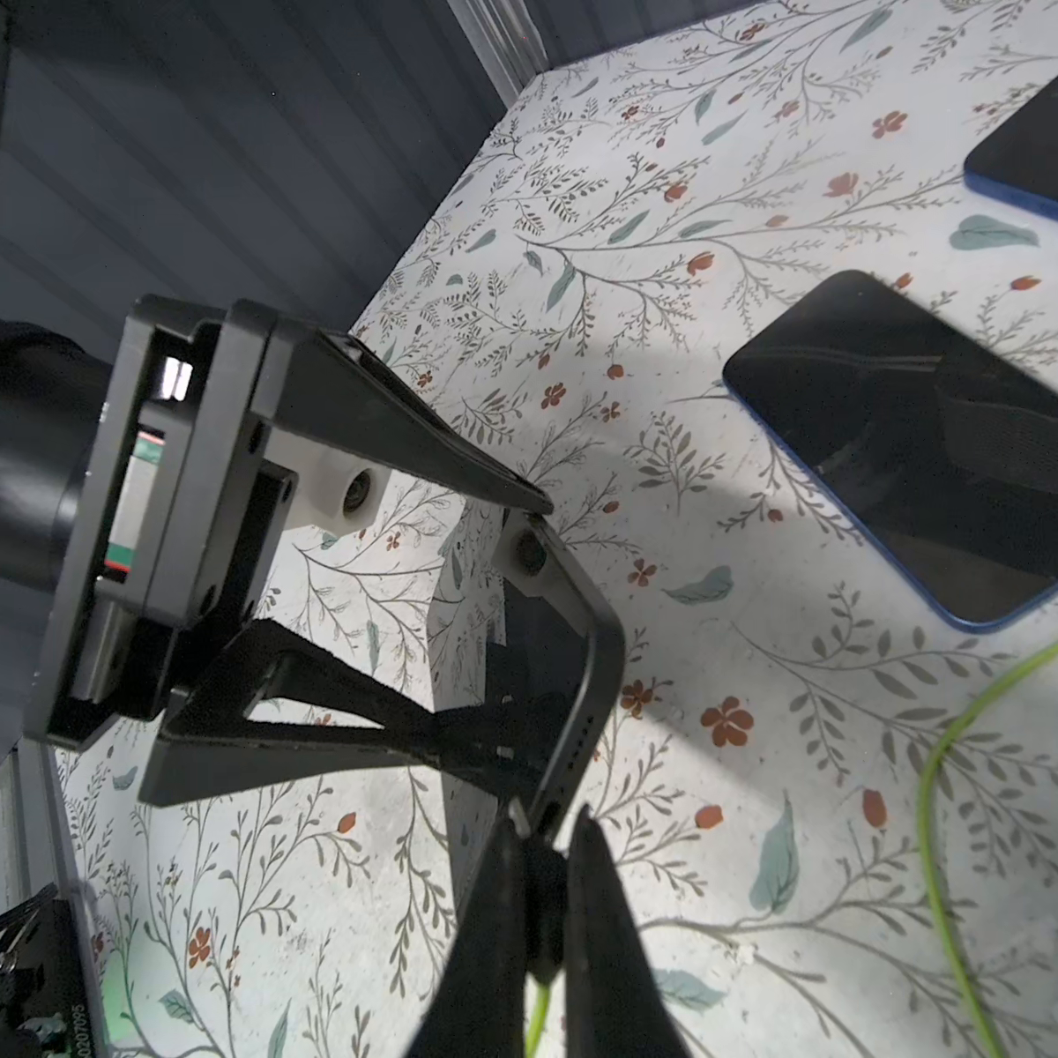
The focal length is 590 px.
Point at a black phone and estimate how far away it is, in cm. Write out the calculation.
Pixel: (994, 490)
Edge pixels: (857, 525), (1021, 370)
Size in pixels = √((1021 - 857)² + (525 - 370)²) = 226 px
True size ≈ 7.5 cm
Depth = focal length · true size / size in pixels = 590 · 7.5 / 226 = 19.6 cm
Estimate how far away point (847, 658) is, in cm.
19.5
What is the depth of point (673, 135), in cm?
40.9
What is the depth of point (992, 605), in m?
0.176
